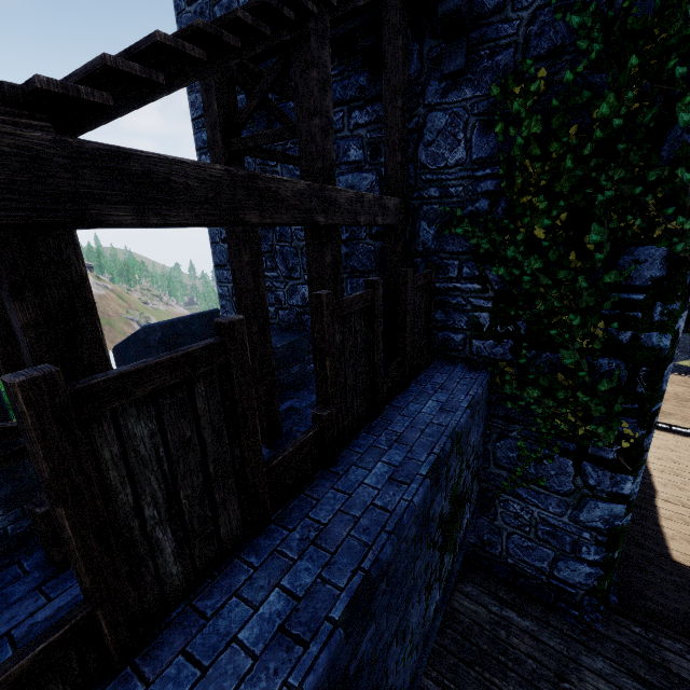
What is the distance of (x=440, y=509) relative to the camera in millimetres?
3787

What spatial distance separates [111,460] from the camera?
1726 mm

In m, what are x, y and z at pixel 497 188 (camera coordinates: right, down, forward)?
(2.15, -2.21, 4.87)

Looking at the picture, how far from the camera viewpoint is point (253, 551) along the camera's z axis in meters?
2.54

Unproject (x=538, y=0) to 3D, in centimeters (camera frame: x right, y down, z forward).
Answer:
(229, -408, 409)

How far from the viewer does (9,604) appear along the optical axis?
3277mm

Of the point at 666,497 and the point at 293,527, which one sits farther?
the point at 666,497

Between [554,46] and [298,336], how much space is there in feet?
19.8

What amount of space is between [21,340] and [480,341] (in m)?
5.44

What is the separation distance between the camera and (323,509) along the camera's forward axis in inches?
114

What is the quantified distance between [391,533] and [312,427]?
3.60ft

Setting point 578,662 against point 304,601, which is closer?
point 304,601

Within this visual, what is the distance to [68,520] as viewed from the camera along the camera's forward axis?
1.55m

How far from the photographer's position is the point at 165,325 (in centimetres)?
529

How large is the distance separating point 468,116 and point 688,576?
351 inches

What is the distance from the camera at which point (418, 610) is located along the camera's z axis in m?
3.59

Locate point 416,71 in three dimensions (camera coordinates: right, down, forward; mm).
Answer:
(1060, -4041, 5102)

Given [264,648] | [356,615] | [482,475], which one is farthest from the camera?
[482,475]

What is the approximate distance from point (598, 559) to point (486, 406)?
292cm

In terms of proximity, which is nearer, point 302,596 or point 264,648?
point 264,648

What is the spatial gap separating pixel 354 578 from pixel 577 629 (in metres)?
5.69

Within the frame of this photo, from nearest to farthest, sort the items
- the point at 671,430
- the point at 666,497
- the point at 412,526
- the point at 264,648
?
the point at 264,648
the point at 412,526
the point at 666,497
the point at 671,430

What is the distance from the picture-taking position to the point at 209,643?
6.50 ft
